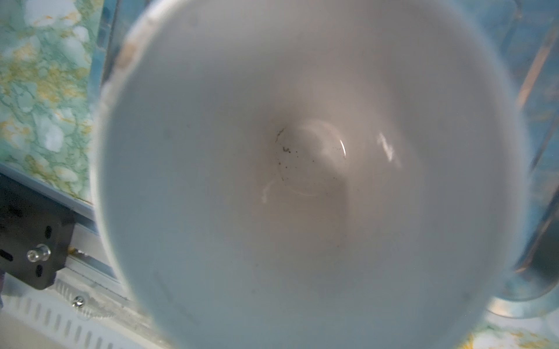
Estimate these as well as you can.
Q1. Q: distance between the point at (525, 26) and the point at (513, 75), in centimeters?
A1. 2.8 centimeters

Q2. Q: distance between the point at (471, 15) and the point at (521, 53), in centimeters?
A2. 3.8 centimeters

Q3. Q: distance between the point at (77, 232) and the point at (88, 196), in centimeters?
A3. 3.3 centimeters

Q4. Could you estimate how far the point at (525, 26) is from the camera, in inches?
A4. 4.7 inches

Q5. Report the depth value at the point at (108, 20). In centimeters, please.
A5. 14.3 centimeters

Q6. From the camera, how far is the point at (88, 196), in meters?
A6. 0.167 meters

